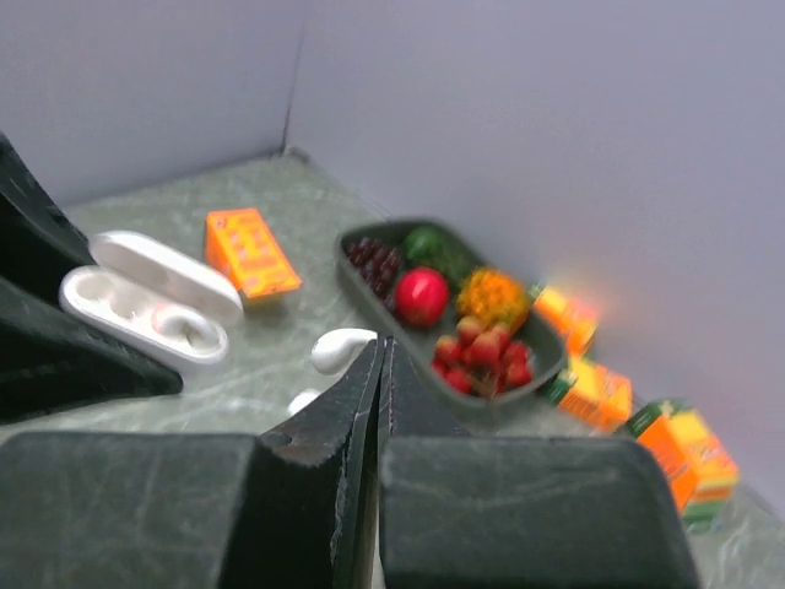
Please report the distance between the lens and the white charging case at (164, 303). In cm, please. Approx. 20.8 cm.
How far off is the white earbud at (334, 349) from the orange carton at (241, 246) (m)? Approx. 0.525 m.
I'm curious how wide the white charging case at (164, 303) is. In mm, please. Approx. 43 mm.
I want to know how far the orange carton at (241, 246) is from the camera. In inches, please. Approx. 24.9 in.
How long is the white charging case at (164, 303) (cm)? Approx. 6.2 cm.
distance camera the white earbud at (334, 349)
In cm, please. Approx. 15.0 cm.
